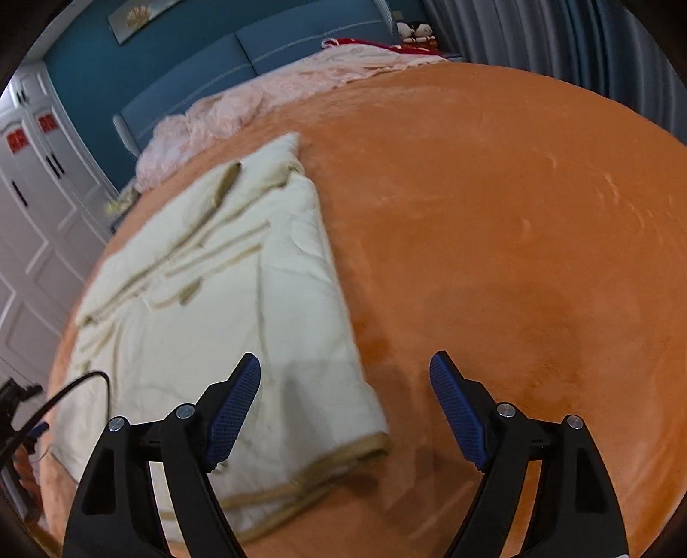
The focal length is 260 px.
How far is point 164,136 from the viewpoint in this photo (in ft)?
3.25

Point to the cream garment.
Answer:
(223,301)

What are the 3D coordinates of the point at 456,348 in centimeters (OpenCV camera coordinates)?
(6.0, 3.3, 13.2)

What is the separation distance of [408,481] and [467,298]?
0.350ft

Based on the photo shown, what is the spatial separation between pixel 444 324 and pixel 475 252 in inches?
2.37

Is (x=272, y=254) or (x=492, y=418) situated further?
(x=272, y=254)

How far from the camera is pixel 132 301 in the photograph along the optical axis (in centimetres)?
27.4

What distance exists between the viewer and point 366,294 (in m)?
0.18

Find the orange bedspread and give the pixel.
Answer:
(494, 223)

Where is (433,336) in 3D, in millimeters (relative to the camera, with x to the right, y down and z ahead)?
(49, 27, 142)

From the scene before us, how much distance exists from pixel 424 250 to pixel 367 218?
0.07 metres

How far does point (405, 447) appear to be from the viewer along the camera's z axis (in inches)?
4.30

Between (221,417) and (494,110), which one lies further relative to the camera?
(494,110)

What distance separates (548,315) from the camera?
0.12 m

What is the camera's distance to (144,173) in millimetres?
1032

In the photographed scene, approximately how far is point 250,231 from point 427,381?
19.5cm

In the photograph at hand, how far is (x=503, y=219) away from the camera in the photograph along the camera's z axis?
17.5cm

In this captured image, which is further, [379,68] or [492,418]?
[379,68]

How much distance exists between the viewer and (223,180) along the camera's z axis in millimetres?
313
